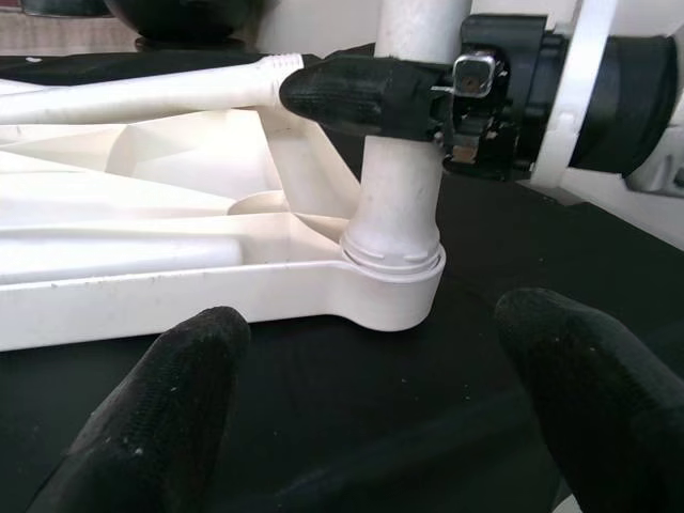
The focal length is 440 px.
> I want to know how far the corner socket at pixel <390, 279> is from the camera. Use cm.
21.6 centimeters.
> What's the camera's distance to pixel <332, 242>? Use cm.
23.3 centimeters.
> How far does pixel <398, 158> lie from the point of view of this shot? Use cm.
19.0 centimeters.
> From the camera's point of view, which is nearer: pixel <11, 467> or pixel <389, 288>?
Pixel <11, 467>.
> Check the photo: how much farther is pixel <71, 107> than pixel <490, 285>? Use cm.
6.0 centimeters.
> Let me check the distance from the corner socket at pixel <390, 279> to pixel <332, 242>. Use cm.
3.8 centimeters.
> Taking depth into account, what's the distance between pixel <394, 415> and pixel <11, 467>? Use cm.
14.9 centimeters.
